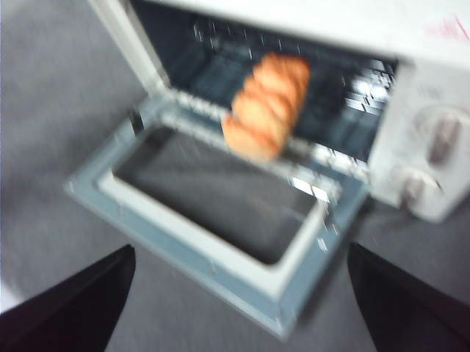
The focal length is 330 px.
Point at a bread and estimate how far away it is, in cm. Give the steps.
Pixel: (266, 105)
Opposite edges: (243, 155), (291, 55)
Apparent span = √((291 − 243)² + (155 − 55)²) = 111 px
Actual span ≈ 10.3 cm
Distance from the camera = focal length × actual span ÷ apparent span = 330 × 10.3 ÷ 111 = 30.6 cm
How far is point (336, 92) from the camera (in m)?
0.392
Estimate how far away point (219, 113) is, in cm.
39.6
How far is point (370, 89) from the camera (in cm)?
37.5
